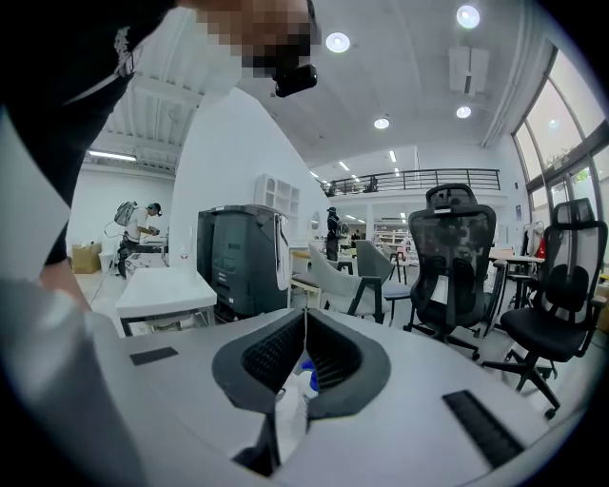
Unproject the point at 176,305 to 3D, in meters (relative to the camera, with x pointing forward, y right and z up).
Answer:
(0.476, -0.566, -0.290)

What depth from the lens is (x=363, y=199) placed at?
18.245ft

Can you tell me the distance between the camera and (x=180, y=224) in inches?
41.00

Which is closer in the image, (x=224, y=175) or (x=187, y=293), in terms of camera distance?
(x=187, y=293)

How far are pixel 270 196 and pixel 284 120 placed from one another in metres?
4.935

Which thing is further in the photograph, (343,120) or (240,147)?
(343,120)

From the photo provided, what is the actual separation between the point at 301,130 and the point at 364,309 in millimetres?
7354

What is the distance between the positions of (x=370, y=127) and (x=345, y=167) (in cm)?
240.5

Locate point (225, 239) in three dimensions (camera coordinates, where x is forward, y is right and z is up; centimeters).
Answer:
(111.8, -67.3, 0.6)

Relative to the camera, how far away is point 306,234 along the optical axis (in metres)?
3.749

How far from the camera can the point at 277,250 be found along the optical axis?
132.3cm

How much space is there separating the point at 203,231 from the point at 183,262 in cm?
46.6

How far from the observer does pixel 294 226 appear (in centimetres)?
316.6

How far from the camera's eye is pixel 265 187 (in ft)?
8.158

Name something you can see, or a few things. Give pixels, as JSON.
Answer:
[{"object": "blue-capped soap bottle", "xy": [305, 382]}]

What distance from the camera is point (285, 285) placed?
1.424 meters

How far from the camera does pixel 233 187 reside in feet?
7.028

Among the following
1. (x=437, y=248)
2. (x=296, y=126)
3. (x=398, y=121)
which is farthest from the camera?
(x=296, y=126)
